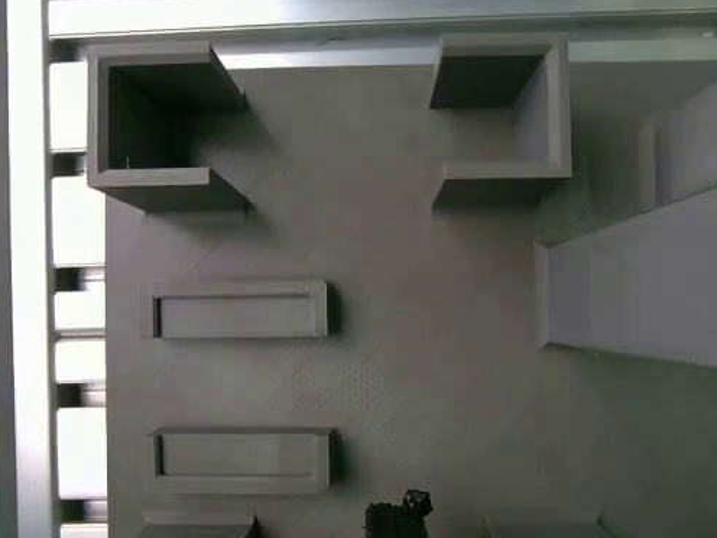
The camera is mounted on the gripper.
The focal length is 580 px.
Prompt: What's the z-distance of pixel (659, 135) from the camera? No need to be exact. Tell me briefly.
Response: I'd say 18 cm.

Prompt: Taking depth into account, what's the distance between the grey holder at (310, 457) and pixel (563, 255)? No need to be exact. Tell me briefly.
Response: Looks like 10 cm.

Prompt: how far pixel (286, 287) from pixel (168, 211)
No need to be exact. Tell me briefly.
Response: Close to 5 cm.

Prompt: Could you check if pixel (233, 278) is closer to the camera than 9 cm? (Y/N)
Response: N

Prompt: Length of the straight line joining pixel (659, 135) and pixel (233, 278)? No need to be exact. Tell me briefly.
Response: Somewhere around 14 cm.

